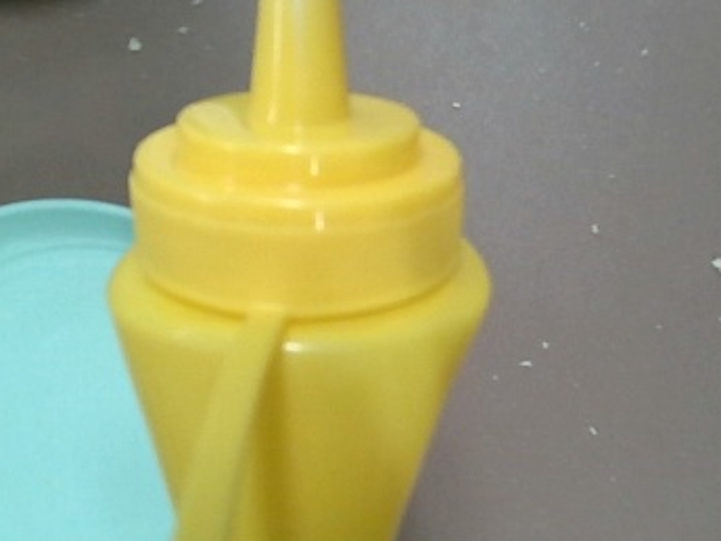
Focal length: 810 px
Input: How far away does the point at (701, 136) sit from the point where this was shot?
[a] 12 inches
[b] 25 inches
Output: a
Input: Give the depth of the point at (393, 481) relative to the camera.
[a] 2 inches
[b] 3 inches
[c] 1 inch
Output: b
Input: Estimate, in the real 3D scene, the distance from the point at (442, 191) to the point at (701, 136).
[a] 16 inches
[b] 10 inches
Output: b
